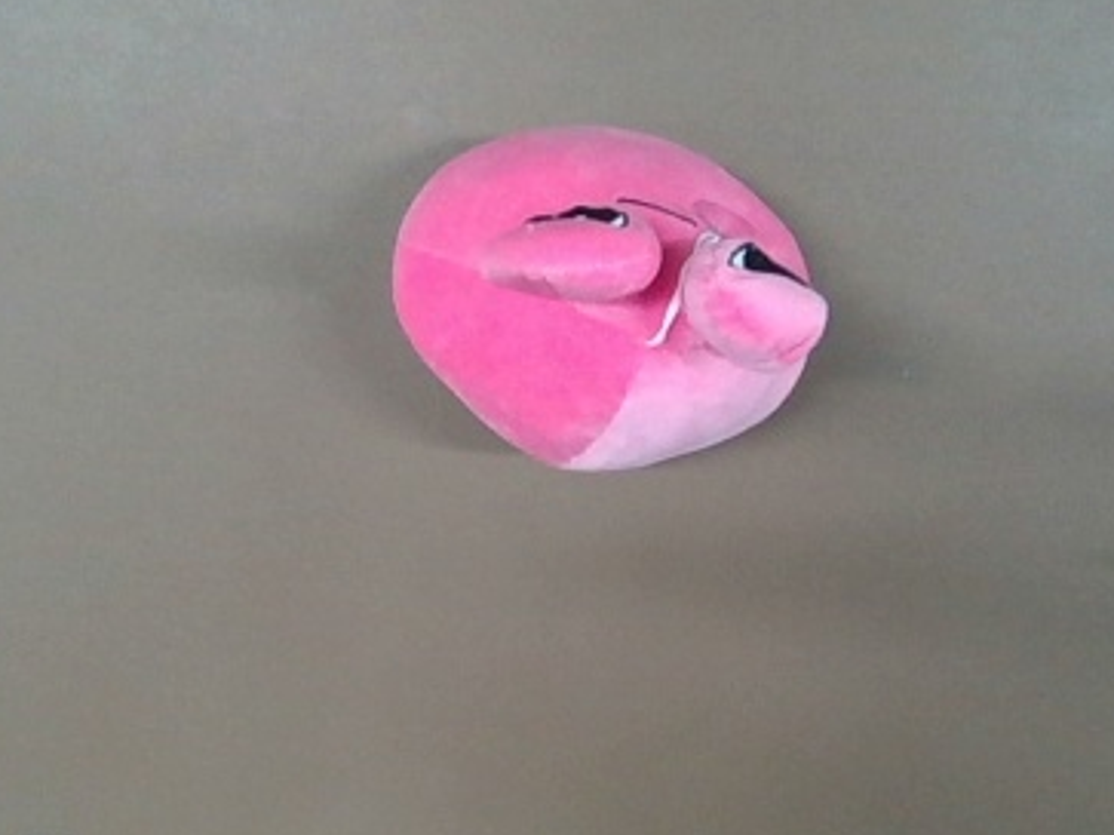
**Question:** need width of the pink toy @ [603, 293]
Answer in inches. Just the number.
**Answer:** 6.6

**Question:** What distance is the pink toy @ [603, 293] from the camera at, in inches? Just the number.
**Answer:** 16.3

